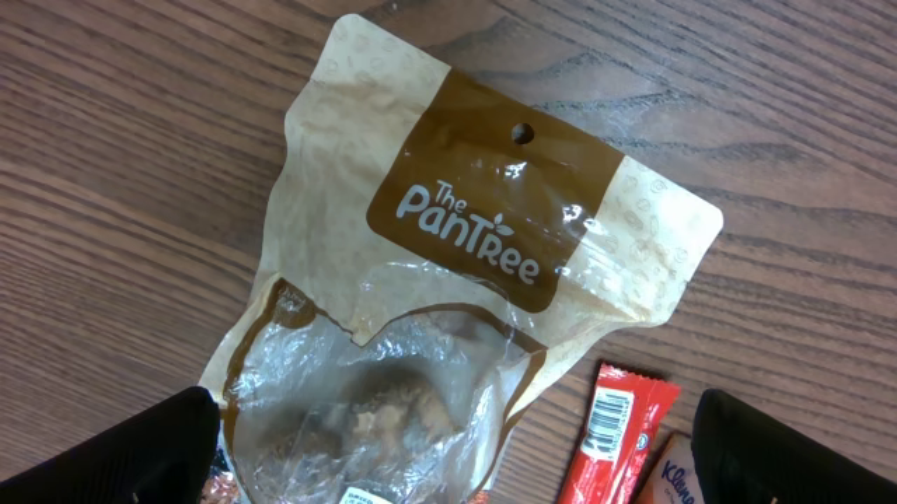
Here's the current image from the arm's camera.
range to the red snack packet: 189 millimeters
